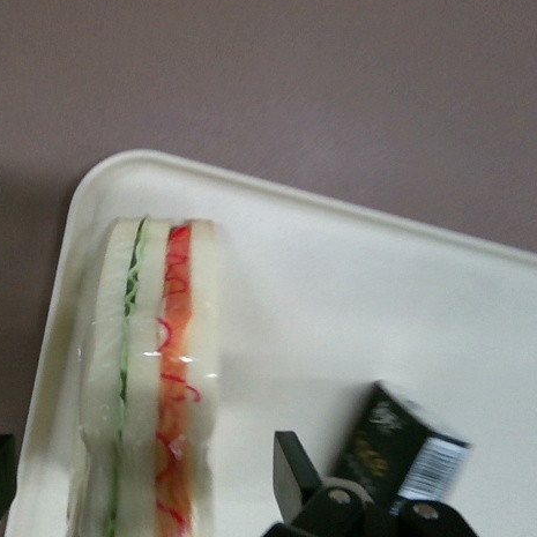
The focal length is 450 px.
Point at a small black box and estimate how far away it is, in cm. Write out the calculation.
Pixel: (402, 455)
Edges: (353, 429), (452, 480)
Size in the image = √((452 − 353)² + (480 − 429)²) = 111 px
Physical size ≈ 5.3 cm
Distance = focal length × physical size / size in the image = 450 × 5.3 / 111 = 21.5 cm
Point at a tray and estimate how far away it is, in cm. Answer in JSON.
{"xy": [345, 295], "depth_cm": 24.1}
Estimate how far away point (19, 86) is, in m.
0.204
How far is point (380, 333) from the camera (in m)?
0.247
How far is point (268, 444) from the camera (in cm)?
25.0
